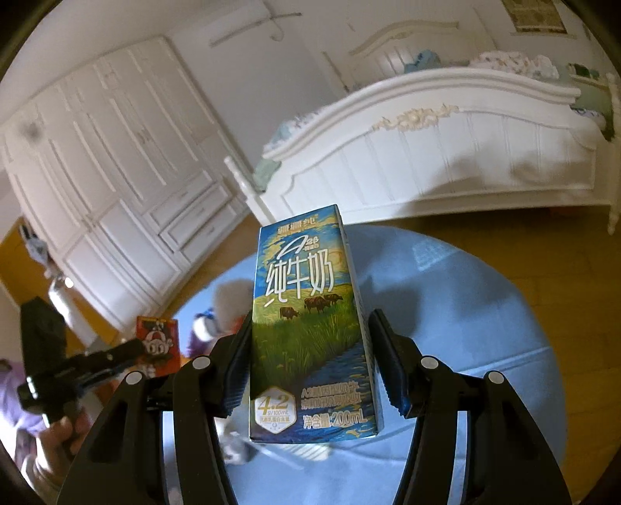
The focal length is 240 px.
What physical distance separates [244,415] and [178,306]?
1931 millimetres

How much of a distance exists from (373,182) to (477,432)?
1.00m

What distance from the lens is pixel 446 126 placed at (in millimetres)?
637

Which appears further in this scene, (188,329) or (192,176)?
(192,176)

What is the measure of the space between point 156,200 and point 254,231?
993 millimetres

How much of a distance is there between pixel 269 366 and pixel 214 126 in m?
2.88

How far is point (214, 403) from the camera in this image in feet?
0.20

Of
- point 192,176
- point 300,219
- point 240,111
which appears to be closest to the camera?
point 300,219

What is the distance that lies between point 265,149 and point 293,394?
4.035ft

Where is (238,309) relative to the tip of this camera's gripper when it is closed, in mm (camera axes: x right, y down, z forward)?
(-81, 19, 120)

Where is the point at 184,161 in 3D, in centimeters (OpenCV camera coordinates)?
(-127.7, -96.6, 201.5)

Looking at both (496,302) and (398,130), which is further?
(398,130)

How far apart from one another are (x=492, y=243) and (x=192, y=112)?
282.4cm

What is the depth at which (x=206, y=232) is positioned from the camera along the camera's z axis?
2.23 meters

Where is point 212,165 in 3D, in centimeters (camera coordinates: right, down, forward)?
(-107.3, -98.8, 227.6)

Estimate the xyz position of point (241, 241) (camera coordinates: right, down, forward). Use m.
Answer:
(-0.645, -0.153, 2.119)

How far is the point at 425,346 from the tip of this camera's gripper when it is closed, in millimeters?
104

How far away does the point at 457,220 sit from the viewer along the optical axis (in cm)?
100.6

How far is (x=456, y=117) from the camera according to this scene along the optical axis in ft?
1.95

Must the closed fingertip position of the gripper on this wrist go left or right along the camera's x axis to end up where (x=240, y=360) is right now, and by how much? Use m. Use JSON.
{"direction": "left", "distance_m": 0.029}

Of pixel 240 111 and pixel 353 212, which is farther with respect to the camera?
pixel 240 111

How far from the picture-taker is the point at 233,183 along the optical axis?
248.2cm

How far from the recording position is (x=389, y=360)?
0.08 m

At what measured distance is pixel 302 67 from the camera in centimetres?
224.4

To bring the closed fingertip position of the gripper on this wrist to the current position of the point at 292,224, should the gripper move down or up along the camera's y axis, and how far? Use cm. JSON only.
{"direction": "up", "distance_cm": 5.6}

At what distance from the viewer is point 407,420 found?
0.441 feet

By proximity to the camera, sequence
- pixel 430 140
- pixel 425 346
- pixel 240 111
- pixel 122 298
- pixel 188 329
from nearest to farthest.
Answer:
1. pixel 425 346
2. pixel 188 329
3. pixel 430 140
4. pixel 122 298
5. pixel 240 111
